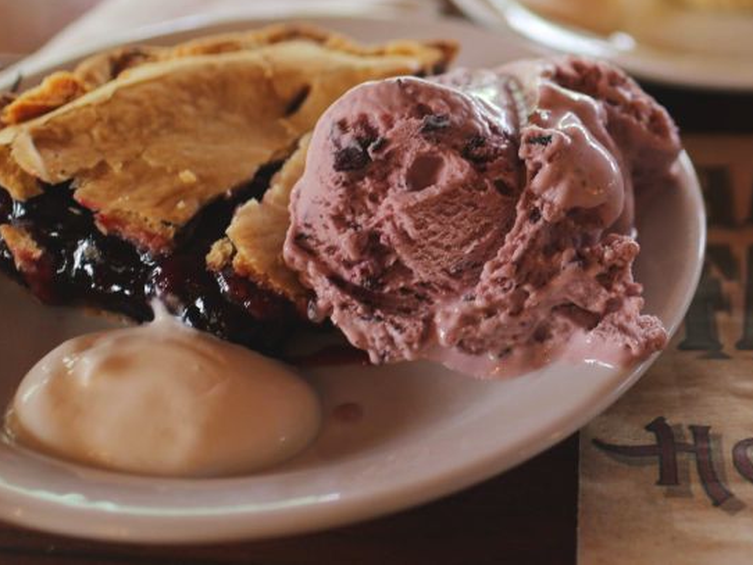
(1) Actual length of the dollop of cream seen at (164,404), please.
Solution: 5.9 centimeters
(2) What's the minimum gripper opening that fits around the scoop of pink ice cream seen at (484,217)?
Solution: 7.8 centimeters
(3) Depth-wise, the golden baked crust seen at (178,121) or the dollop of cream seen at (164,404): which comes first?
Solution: The dollop of cream
